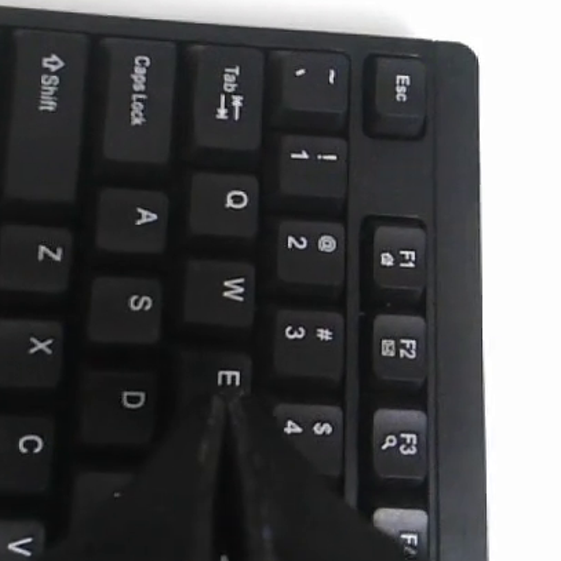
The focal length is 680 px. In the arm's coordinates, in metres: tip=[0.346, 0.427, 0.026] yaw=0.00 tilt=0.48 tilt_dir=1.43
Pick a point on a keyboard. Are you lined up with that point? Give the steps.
Keyboard: pixel (94, 221)
Going straight down, the gripper lands at: (217, 468)
Gap right in the image ≈ -0.027 m
Gap up in the image ≈ 0.050 m
Image right, in the arm's axes = (cos(yaw), sin(yaw)) = (cos(0.00), sin(0.00)) = (1.000, 0.000)
Image up, in the arm's axes = (-sin(yaw), cos(yaw)) = (0.000, 1.000)
Move = gap right · image right + gap up · image up = -0.027 · (1.000, 0.000) + 0.050 · (0.000, 1.000) = (-0.027, 0.050) m
New position = tip + move = (0.346, 0.427) + (-0.027, 0.050) = (0.319, 0.477) m
Length of the move = √((-0.027)² + 0.050²) = 0.057 m
Lined up (within 0.02 m)? 0.057 ≥ 0.02, so no
